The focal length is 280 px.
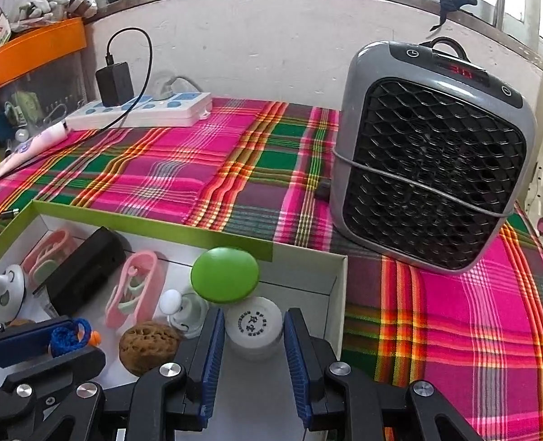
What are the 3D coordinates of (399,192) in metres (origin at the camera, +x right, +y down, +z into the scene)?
(0.069, -0.016, 0.140)

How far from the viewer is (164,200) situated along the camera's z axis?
21.8 centimetres

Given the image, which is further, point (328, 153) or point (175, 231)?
point (328, 153)

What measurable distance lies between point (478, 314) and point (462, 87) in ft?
0.47

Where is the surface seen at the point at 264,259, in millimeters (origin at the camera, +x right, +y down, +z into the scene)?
(-4, 21, 145)

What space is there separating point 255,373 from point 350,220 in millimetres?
103

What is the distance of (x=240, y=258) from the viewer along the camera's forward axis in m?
0.13

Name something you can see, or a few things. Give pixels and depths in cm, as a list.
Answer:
- green knob (224, 274): 12.7 cm
- white cap (255, 328): 11.5 cm

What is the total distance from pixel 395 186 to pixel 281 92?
37.5cm

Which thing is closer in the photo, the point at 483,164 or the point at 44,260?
the point at 483,164

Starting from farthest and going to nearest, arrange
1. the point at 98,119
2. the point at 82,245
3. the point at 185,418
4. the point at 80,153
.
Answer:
1. the point at 98,119
2. the point at 80,153
3. the point at 82,245
4. the point at 185,418

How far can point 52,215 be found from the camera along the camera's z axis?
17.0 centimetres

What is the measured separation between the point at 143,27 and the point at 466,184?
57.0 cm

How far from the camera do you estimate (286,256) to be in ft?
0.46

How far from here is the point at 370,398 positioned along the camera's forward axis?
0.201 feet

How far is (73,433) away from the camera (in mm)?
39

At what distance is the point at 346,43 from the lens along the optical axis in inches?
14.60

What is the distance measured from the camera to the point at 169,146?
290 mm
